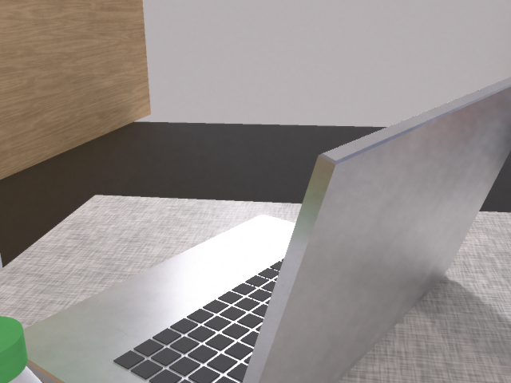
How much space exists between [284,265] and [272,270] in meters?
0.316

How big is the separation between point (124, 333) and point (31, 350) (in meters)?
0.069

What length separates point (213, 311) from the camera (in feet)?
1.604

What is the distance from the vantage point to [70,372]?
415 mm

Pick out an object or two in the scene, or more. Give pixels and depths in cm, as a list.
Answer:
- laptop (329, 277): 27.9 cm

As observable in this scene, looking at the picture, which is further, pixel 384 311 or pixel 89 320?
pixel 89 320

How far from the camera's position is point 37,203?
307.6 cm

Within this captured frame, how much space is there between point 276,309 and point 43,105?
385.6cm

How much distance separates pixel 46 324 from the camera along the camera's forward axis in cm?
47.5

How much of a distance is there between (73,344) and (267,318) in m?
0.245

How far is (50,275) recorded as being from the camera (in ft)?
1.914

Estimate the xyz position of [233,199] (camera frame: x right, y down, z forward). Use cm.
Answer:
(-11.6, 4.0, 309.2)

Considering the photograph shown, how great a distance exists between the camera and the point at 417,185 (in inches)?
12.69

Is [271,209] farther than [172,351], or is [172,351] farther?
[271,209]

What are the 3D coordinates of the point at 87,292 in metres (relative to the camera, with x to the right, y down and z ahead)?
(-0.158, 0.095, 0.550)

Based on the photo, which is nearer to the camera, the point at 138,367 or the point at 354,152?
the point at 354,152

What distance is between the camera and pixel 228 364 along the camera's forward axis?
0.419 metres

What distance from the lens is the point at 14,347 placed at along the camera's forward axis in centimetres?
20.9
